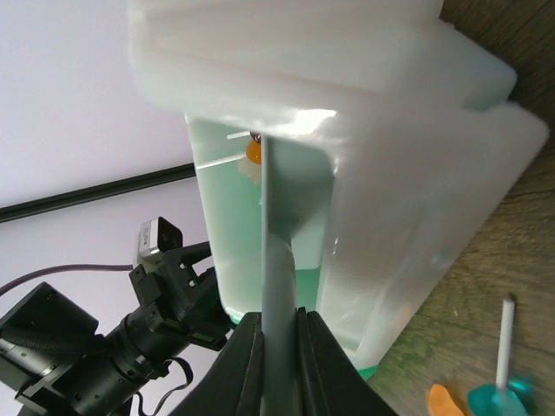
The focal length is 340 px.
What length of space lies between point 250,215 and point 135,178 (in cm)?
75.8

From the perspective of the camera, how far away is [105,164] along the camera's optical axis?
0.725 meters

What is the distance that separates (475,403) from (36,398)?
324 millimetres

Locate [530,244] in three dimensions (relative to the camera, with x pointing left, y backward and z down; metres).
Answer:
(-0.062, -0.084, 0.009)

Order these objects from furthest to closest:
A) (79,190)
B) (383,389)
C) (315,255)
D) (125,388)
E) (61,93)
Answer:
(79,190)
(61,93)
(125,388)
(383,389)
(315,255)

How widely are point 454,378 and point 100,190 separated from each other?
868mm

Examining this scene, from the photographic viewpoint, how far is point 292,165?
103mm

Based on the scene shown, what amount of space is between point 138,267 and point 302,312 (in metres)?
0.242

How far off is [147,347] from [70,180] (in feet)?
2.004

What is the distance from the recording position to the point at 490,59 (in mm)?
74

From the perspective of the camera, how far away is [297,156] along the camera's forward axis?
3.95 inches

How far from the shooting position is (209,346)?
30.9 centimetres

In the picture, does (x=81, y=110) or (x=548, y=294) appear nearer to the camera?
(x=548, y=294)

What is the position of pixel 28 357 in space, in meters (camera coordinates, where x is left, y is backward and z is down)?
(0.192, -0.260, 0.115)

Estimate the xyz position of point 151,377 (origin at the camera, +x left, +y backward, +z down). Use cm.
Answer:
(11.1, -29.9, 15.0)

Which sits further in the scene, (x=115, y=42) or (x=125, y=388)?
(x=115, y=42)

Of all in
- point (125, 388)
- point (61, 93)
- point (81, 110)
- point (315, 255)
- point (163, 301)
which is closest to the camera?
point (315, 255)

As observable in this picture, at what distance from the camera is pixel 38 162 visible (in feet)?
2.050

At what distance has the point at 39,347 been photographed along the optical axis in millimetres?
257

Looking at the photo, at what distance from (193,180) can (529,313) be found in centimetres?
84.9

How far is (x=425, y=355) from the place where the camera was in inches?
6.01

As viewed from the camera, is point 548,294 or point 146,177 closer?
point 548,294

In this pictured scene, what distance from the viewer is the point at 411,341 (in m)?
0.164
